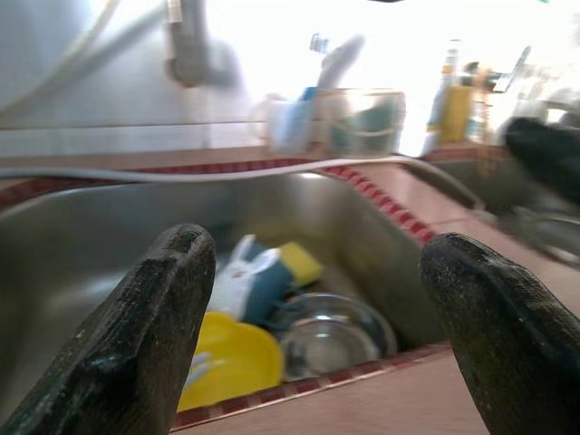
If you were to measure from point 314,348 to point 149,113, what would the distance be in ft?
1.200

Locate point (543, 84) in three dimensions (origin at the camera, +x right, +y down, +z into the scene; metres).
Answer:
(0.417, -0.218, 0.605)

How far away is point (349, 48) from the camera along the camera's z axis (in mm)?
538

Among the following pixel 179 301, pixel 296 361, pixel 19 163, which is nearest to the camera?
pixel 179 301

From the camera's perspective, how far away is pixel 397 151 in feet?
1.806

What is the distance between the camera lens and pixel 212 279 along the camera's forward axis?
10.5 cm

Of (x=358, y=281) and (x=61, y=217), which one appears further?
(x=358, y=281)

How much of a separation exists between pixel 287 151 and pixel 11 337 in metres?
0.371

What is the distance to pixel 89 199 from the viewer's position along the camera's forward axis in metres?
0.422

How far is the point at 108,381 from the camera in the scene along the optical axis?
0.053 m

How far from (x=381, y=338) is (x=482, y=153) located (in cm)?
38.3

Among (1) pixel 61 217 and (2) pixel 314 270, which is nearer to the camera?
(1) pixel 61 217

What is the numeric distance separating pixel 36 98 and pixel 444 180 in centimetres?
57.1

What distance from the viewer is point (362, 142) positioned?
485 mm

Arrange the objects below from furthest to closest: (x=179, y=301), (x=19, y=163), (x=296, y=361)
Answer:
(x=19, y=163) > (x=296, y=361) > (x=179, y=301)

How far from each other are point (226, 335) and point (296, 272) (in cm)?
16.1

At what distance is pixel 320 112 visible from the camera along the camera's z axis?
0.495 metres

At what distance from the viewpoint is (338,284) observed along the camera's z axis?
504 mm

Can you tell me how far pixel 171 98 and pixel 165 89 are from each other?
14mm

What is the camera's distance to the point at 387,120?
48.6cm

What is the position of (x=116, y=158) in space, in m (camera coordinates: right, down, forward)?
(-0.231, -0.075, 0.478)

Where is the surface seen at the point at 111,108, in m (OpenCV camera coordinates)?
(-0.233, -0.138, 0.467)
